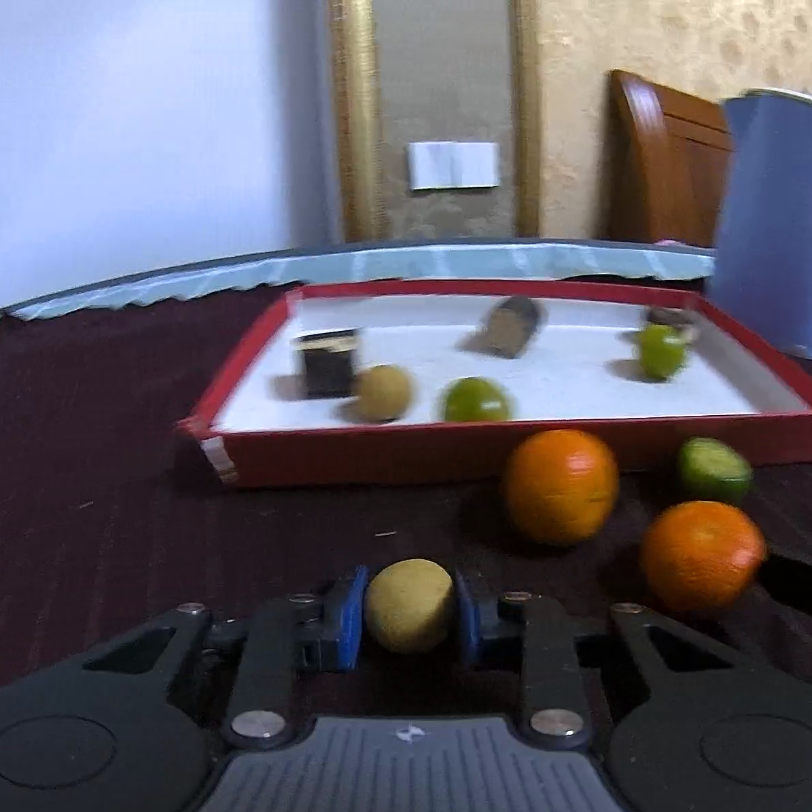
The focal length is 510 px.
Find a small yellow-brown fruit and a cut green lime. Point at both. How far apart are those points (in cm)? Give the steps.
Small yellow-brown fruit: at (408, 606), depth ≈ 12.9 cm
Cut green lime: at (713, 468), depth ≈ 18.2 cm
Gap in the image plane ≈ 12.9 cm
Depth gap = 18.2 - 12.9 = 5.3 cm
Straight-line distance = √(gap in the image plane² + depth gap²) = √(12.9² + 5.3²) = 13.9 cm
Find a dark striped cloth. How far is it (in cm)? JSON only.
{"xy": [40, 475], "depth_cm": 23.4}
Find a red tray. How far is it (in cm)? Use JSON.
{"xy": [482, 462], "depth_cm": 21.1}
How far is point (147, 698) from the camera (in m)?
0.061
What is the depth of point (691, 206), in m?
0.964
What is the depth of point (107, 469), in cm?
23.7
